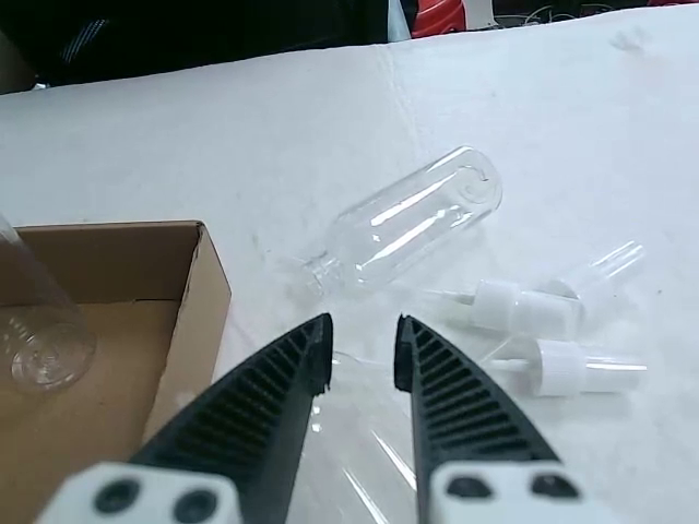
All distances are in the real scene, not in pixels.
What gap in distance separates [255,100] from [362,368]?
28.3 centimetres

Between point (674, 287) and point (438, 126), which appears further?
point (438, 126)

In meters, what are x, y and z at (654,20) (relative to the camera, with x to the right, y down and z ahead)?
(0.307, -0.237, 0.490)

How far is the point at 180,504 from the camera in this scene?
71 millimetres

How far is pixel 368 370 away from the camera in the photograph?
26.1 cm

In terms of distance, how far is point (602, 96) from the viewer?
413mm

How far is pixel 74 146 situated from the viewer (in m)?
0.422

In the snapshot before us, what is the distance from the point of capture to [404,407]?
0.245 m

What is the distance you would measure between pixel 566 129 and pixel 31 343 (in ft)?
1.300

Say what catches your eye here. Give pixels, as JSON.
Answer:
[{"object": "clear bottle", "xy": [410, 229]}]

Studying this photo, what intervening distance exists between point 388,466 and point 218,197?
22.2cm

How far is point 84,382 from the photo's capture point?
273 millimetres

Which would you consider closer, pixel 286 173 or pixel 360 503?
pixel 360 503

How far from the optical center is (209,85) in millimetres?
468

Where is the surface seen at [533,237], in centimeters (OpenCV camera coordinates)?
(11.9, -1.4, 31.5)

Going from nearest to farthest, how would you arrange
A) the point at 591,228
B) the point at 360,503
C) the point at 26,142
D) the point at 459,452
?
the point at 459,452
the point at 360,503
the point at 591,228
the point at 26,142

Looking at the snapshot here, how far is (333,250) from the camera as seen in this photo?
315 mm

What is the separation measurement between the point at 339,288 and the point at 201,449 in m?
0.213
